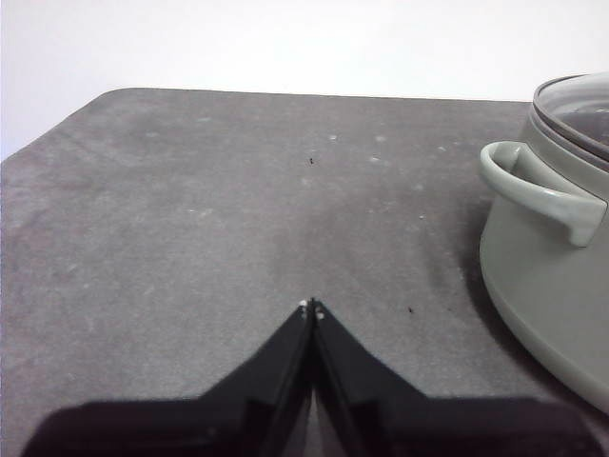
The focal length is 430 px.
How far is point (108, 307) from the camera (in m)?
0.297
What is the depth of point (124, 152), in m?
0.510
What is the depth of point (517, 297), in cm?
25.3
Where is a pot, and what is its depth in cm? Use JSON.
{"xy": [542, 276], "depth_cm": 23.2}
